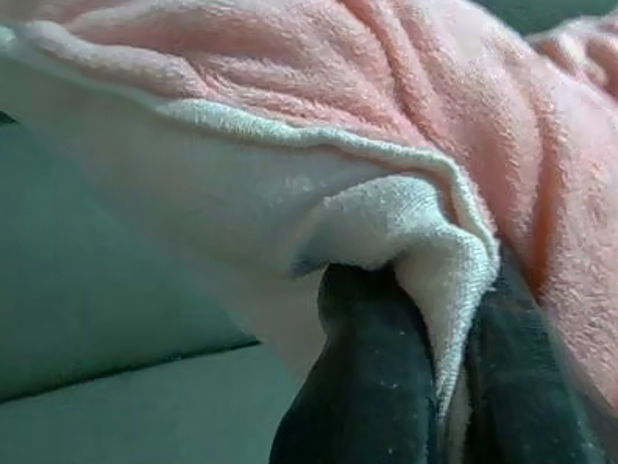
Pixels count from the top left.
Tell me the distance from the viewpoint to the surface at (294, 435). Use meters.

0.062 m

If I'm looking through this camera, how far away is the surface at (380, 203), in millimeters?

78 mm

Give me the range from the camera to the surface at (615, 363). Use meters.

0.085 m

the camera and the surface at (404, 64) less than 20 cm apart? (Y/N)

Y

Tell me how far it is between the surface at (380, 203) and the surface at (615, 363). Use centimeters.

4.1 cm

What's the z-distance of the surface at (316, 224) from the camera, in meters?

0.087 m

